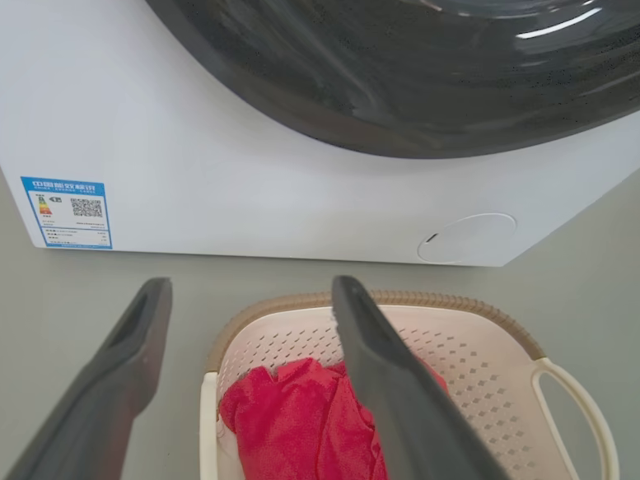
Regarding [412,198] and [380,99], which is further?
[412,198]

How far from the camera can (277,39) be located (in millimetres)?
239

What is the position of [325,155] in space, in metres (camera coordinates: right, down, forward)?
(0.003, -0.071, 0.347)

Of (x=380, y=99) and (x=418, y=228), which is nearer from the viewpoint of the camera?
(x=380, y=99)

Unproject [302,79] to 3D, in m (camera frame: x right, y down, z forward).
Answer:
(-0.012, -0.101, 0.259)

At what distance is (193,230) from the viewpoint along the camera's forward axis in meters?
0.40

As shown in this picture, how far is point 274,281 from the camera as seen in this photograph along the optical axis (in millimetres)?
485

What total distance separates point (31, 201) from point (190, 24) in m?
0.23

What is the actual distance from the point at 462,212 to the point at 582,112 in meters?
0.15

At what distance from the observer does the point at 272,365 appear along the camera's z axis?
38.6 centimetres

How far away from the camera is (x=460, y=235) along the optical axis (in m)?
0.50

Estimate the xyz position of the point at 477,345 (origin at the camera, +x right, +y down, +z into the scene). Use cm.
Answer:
(14.1, 9.7, 38.7)

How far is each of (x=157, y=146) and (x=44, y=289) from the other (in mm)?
218

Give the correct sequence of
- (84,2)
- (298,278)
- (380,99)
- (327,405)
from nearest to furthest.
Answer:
(84,2) → (380,99) → (327,405) → (298,278)

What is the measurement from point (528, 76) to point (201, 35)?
0.755 feet

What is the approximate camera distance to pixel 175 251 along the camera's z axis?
427mm

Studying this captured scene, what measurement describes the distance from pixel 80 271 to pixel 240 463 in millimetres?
261

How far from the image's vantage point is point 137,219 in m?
0.37

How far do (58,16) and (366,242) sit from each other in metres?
0.36

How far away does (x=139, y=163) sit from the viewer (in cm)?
31.5

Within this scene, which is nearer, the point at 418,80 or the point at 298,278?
the point at 418,80

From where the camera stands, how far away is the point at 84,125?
0.28 m

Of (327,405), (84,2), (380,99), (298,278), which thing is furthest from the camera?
(298,278)
